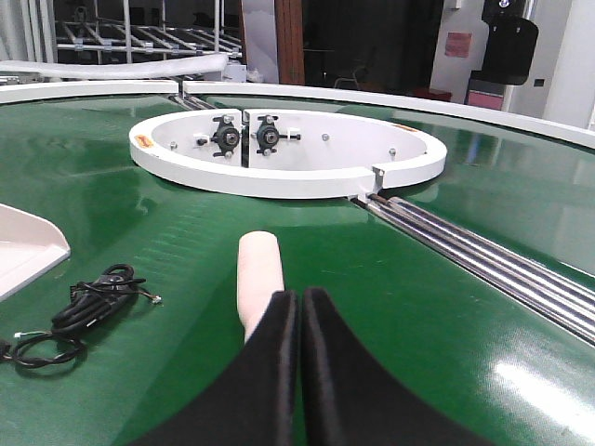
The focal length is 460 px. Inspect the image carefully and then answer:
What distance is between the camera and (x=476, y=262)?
0.560 metres

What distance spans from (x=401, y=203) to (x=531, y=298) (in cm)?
27.8

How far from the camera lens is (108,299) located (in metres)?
0.406

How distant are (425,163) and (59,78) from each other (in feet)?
5.608

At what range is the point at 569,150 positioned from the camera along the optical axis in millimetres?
1174

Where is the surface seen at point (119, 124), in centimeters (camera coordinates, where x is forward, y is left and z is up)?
(109.8, 41.8, 19.9)

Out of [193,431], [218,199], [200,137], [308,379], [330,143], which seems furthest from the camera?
[330,143]

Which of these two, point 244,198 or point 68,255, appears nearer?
point 68,255

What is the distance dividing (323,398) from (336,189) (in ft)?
2.112

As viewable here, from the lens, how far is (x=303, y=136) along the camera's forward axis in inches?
48.59

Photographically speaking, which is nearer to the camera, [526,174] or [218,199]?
[218,199]

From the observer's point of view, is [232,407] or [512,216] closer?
[232,407]

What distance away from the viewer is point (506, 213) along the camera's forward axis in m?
0.727

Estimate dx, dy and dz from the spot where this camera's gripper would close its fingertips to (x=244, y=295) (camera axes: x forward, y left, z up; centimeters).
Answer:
(24.0, 4.0, -3.7)

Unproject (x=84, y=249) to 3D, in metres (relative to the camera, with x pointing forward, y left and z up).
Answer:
(0.523, 0.238, -0.045)

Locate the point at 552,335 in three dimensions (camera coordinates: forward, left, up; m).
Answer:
(0.429, -0.234, -0.116)

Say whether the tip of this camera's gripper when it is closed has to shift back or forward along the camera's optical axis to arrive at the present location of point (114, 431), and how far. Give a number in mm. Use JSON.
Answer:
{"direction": "forward", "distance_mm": 180}

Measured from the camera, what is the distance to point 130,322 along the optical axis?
40.7cm

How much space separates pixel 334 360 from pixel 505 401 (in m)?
0.325

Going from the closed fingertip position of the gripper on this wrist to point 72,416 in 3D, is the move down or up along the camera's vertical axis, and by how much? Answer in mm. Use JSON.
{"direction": "down", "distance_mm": 107}

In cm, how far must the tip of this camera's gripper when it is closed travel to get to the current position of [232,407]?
5.3

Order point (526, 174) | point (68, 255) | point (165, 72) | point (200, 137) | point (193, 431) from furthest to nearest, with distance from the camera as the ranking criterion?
point (165, 72), point (200, 137), point (526, 174), point (68, 255), point (193, 431)

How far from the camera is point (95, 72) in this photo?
200.3cm

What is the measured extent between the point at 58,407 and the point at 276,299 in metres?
0.282

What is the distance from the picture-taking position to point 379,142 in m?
1.154

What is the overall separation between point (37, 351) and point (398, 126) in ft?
3.057

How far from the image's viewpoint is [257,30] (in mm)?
2306
